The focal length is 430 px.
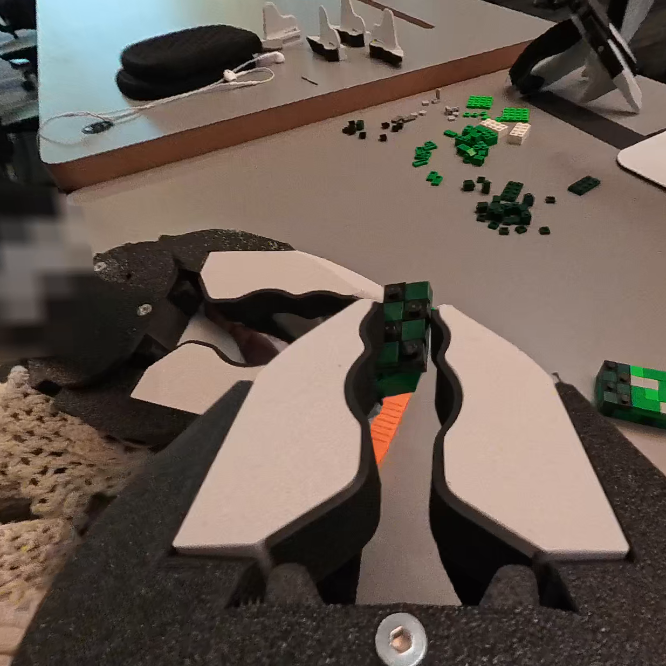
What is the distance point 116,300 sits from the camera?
0.662ft

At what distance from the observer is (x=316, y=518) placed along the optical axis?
0.219ft

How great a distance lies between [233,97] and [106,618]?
64.9 cm

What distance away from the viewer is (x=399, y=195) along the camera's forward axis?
0.45m

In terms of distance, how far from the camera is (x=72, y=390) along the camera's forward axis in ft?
0.62

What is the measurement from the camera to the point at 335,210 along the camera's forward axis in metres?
0.45

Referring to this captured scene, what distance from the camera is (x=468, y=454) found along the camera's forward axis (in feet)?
0.24

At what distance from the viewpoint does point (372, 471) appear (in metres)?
0.08

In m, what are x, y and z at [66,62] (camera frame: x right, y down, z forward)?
(-0.410, -0.433, 0.793)

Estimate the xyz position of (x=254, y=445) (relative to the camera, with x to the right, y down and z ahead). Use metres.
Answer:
(-0.013, 0.020, 0.082)

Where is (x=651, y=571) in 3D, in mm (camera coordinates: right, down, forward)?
(44, 33, 53)

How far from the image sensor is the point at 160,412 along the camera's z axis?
16.9 cm

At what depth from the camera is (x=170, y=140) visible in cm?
55.1
